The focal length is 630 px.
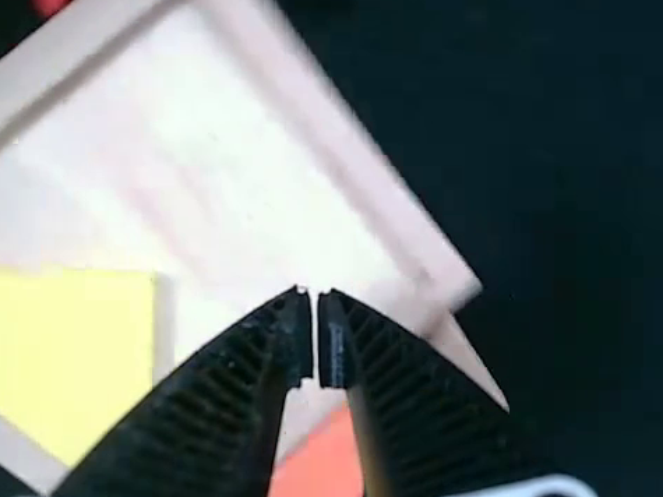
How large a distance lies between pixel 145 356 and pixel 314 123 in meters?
0.074

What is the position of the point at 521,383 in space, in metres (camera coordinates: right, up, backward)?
(0.058, -0.041, -0.190)

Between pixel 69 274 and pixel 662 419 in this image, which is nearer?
pixel 69 274

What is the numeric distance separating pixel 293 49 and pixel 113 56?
4.1cm

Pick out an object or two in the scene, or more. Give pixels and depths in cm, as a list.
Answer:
- yellow triangle (46, 351): 16.2 cm

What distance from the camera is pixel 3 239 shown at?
0.512 ft

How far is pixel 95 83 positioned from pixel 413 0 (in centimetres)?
8.0

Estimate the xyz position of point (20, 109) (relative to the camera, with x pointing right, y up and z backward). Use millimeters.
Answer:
(-70, 32, -149)

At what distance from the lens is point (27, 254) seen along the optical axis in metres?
0.158

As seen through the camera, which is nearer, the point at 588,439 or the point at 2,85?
the point at 2,85

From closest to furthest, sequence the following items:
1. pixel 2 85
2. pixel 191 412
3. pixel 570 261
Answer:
pixel 191 412
pixel 2 85
pixel 570 261

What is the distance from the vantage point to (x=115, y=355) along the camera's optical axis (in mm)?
165

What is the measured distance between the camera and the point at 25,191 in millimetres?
155

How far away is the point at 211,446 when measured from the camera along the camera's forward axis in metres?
0.091

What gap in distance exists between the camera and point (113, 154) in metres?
0.156

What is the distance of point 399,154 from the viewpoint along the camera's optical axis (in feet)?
0.553

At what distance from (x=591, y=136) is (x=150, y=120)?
12.0cm

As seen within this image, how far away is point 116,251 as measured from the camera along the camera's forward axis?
16.1 centimetres
